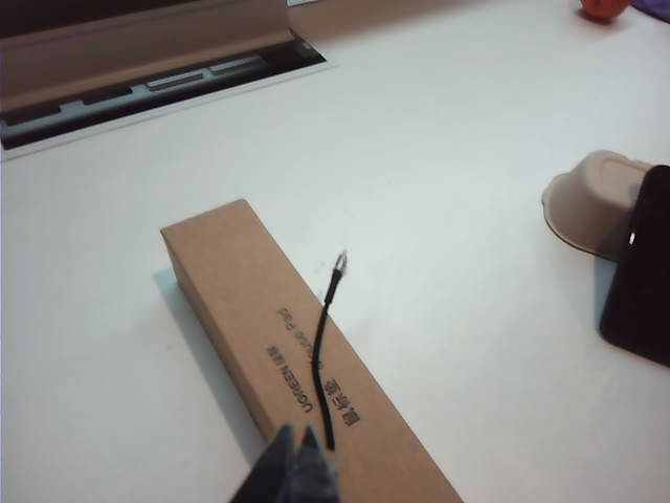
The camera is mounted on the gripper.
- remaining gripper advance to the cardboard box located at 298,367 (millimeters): 152
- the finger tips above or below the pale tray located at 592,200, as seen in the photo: below
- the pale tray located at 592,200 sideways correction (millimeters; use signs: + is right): +237
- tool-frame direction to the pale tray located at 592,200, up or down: down
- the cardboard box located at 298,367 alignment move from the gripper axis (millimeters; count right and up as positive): [-19, -120]
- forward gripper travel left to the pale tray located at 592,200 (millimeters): 350
